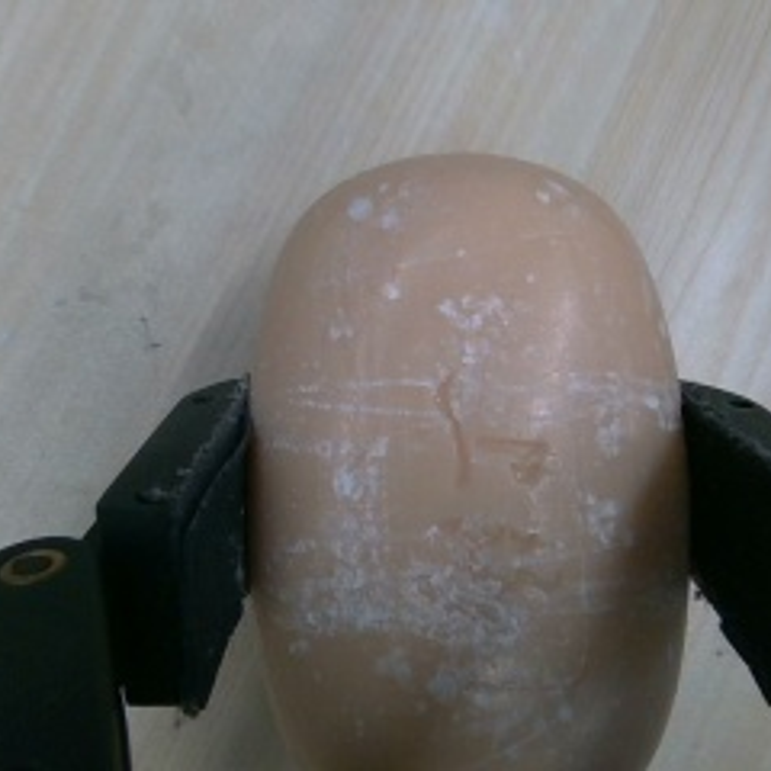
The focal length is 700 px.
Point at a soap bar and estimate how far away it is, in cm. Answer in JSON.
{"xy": [470, 567], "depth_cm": 7.7}
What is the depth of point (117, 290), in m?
0.129
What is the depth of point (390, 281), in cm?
8.3
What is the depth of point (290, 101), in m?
0.136
